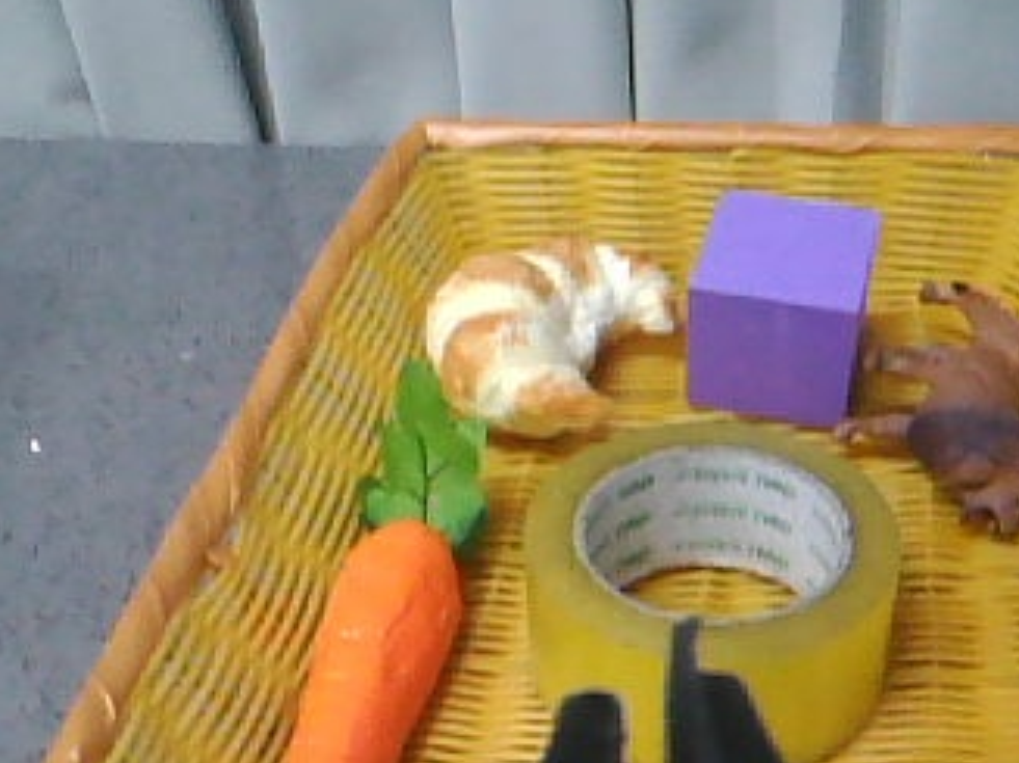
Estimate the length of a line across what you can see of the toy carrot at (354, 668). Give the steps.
True span ≈ 3.8 cm
Edges: (308, 653), (432, 694)
Span in pixels = √((432 - 308)² + (694 - 653)²) = 131 px
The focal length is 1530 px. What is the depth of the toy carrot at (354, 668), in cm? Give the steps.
Distance from the camera = focal length · true span / span in pixels = 1530 · 3.8 / 131 = 44.4 cm
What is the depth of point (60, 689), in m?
0.486
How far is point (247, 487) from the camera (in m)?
0.481
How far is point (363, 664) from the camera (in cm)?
43.5
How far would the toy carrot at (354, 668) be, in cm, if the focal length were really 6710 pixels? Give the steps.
Distance from the camera = focal length · true span / span in pixels = 6710 · 3.8 / 131 = 194.6 cm
